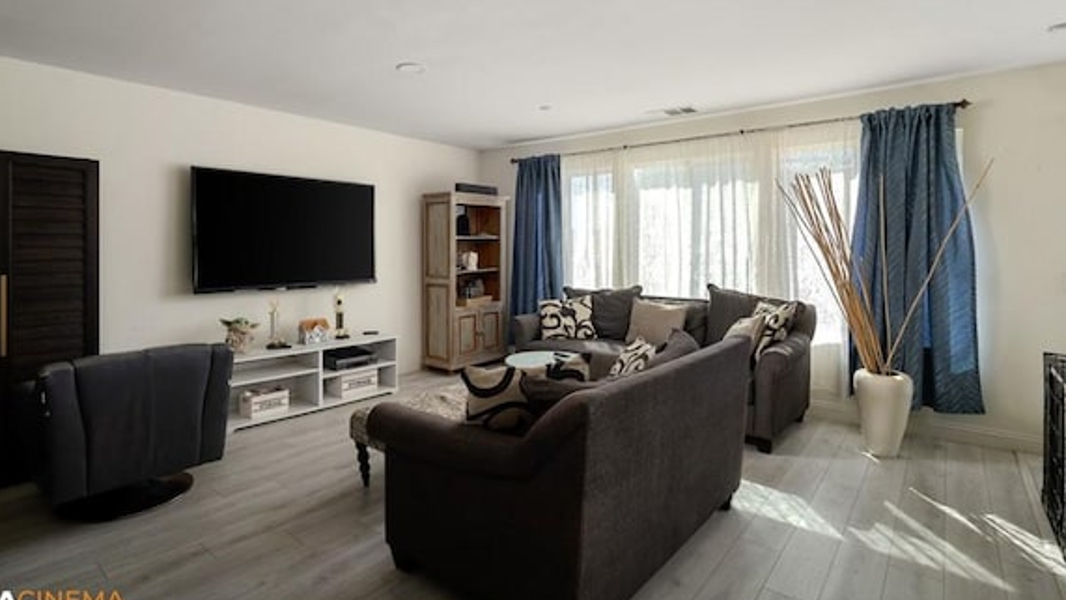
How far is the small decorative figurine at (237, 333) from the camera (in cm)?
380.7
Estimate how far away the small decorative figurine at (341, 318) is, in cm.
451.2
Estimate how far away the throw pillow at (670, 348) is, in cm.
229.9
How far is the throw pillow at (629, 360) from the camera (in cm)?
235.5
